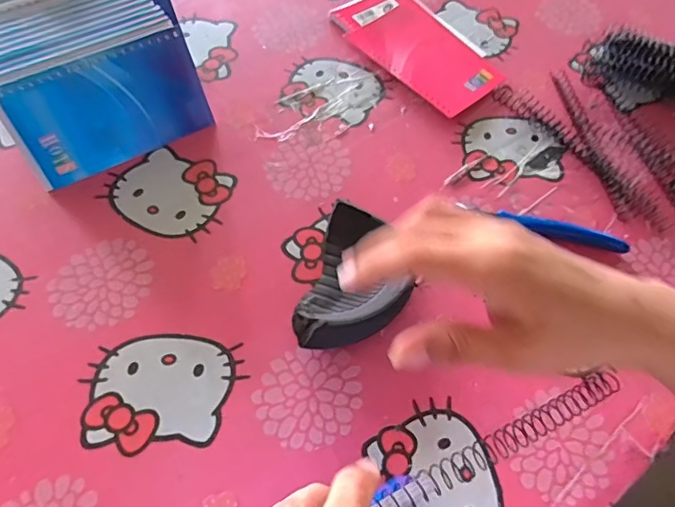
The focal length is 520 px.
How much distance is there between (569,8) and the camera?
1.686ft

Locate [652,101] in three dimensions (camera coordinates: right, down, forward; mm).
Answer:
(283, -136, 458)

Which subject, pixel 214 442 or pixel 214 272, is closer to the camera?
pixel 214 442

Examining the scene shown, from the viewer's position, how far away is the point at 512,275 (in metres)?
0.225

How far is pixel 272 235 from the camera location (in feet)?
1.240

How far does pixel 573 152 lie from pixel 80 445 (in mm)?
409

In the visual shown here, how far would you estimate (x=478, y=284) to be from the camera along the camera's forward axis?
0.232m

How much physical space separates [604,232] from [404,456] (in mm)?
226

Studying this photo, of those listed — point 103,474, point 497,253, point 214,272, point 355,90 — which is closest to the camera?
point 497,253

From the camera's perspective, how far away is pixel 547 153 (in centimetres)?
42.5

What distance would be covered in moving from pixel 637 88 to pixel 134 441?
0.487 metres

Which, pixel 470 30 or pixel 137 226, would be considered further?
pixel 470 30

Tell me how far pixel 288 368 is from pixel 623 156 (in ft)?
1.037

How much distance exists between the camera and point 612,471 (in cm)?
31.4

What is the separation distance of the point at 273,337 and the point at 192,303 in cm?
6.0

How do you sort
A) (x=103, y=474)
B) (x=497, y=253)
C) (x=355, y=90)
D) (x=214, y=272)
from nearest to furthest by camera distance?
(x=497, y=253) → (x=103, y=474) → (x=214, y=272) → (x=355, y=90)

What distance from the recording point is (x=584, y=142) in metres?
0.421

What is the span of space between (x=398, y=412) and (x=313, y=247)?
0.127 metres

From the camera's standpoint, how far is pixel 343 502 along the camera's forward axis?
0.647 ft

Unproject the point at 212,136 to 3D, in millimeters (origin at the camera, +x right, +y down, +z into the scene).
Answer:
(-100, -94, 417)

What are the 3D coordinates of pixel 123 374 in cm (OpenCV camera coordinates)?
(-13.3, 7.5, 32.8)

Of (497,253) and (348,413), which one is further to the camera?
(348,413)

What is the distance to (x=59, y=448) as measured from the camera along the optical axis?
306 millimetres
